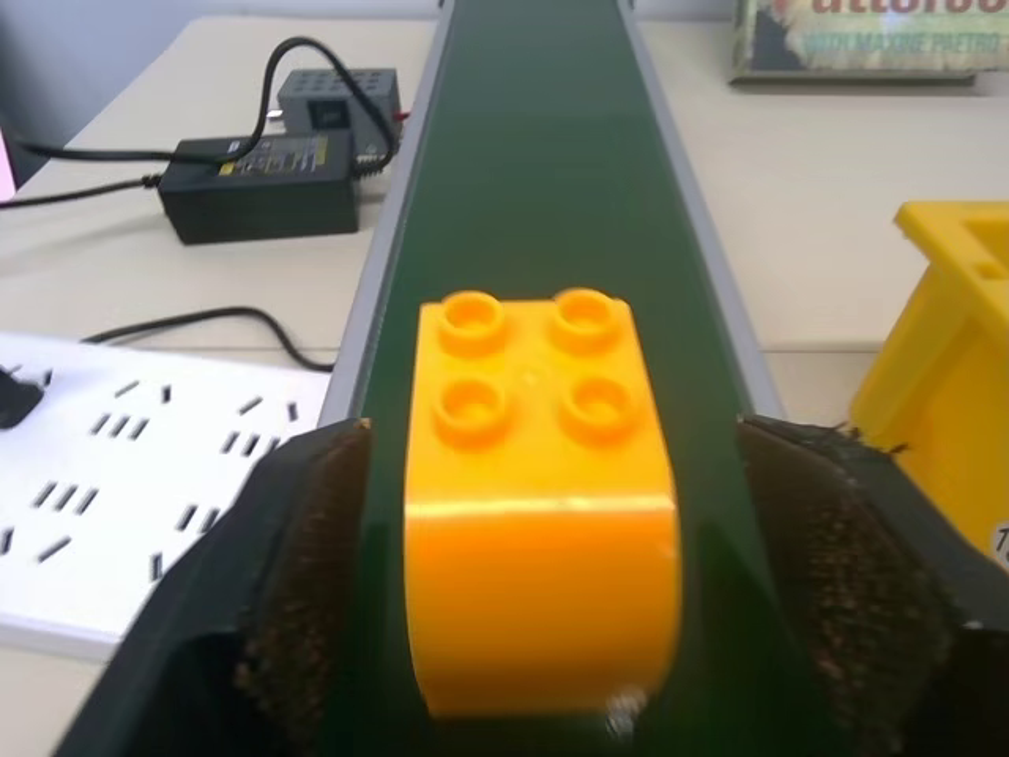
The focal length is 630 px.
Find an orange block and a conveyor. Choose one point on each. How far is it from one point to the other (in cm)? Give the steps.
Orange block: at (541, 494), depth ≈ 7.7 cm
Conveyor: at (536, 142), depth ≈ 20.7 cm
Gap across the image ≈ 9.4 cm
Depth gap = 20.7 - 7.7 = 13.0 cm
Total distance = √(gap across the image² + depth gap²) = √(9.4² + 13.0²) = 16.0 cm
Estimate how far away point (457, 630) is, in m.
0.077
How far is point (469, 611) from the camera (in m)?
0.077
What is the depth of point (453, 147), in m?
0.204
